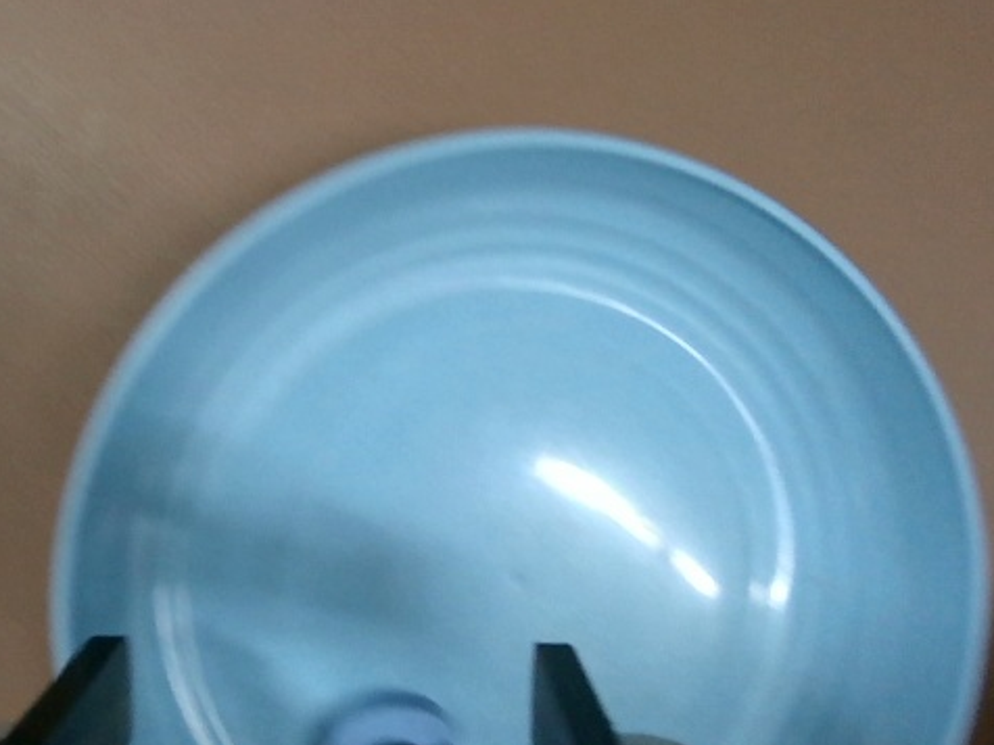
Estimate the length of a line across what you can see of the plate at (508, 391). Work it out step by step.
Physical size ≈ 19.5 cm
Opposite edges: (59, 545), (965, 456)
Size in the image = √((965 − 59)² + (545 − 456)²) = 910 px
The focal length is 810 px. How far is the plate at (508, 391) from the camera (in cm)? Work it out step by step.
Depth = focal length × physical size / size in the image = 810 × 19.5 / 910 = 17.4 cm
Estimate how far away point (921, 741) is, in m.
0.175
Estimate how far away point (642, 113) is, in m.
0.194
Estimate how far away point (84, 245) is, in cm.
18.5
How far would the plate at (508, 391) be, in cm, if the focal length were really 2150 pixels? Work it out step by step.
Depth = focal length × physical size / size in the image = 2150 × 19.5 / 910 = 46.1 cm
